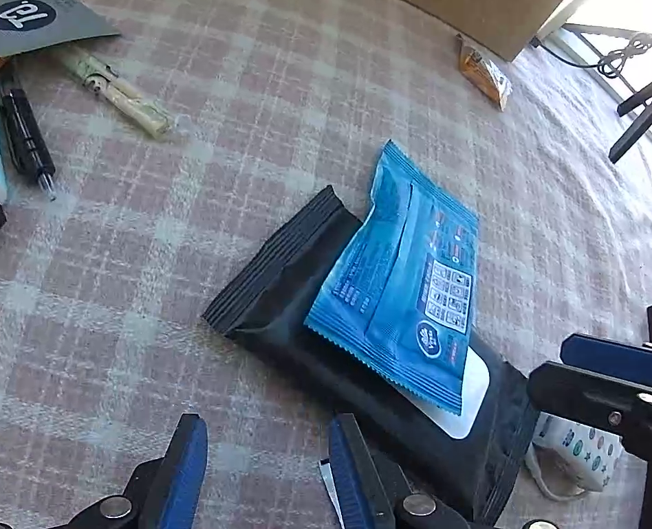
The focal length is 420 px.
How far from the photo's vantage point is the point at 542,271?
0.888 ft

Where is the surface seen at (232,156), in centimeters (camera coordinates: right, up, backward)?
(-4.4, 5.3, -19.9)

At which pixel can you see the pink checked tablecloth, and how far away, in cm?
(140, 296), 16.1 cm

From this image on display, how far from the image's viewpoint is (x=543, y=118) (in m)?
0.346

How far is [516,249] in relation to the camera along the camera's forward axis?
264 mm

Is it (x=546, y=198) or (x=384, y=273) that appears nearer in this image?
(x=384, y=273)

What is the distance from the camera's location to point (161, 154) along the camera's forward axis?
185mm

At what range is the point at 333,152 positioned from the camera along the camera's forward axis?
0.224m

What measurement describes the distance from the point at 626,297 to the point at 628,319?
0.021 metres

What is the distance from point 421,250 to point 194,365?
11.7cm

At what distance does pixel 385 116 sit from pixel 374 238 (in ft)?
0.325

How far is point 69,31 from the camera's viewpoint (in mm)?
167

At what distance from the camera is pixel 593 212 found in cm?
33.2

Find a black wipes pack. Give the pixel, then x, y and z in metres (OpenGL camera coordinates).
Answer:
(278, 275), at (-0.020, -0.005, -0.176)

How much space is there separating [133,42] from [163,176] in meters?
0.093

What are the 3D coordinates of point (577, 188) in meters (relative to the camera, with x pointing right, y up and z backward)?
(0.226, 0.073, -0.331)

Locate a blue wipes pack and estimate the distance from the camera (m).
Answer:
(405, 279), 0.189 m

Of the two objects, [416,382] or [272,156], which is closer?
[416,382]

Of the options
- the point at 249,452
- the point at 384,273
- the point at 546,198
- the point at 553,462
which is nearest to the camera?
the point at 249,452

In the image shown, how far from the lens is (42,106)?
6.54 inches
